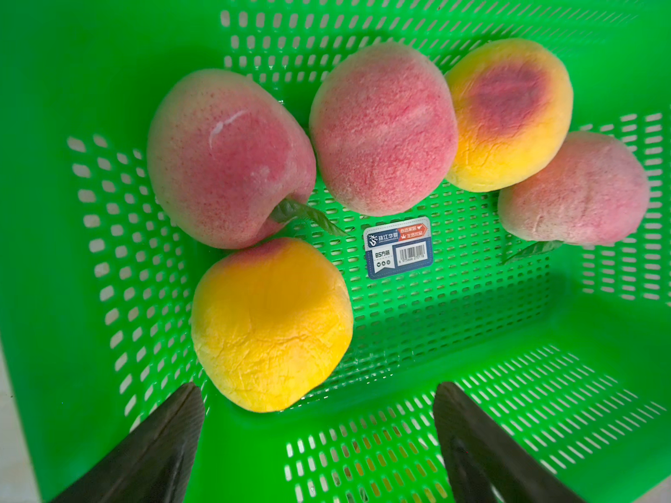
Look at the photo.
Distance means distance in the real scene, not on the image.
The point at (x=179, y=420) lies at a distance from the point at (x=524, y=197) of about 220 mm.
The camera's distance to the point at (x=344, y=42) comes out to 125 mm.
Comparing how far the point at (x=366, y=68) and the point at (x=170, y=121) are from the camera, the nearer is the point at (x=170, y=121).
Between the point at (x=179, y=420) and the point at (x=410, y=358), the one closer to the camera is the point at (x=179, y=420).
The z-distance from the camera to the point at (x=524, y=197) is 195 mm.
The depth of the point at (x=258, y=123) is 94 mm.
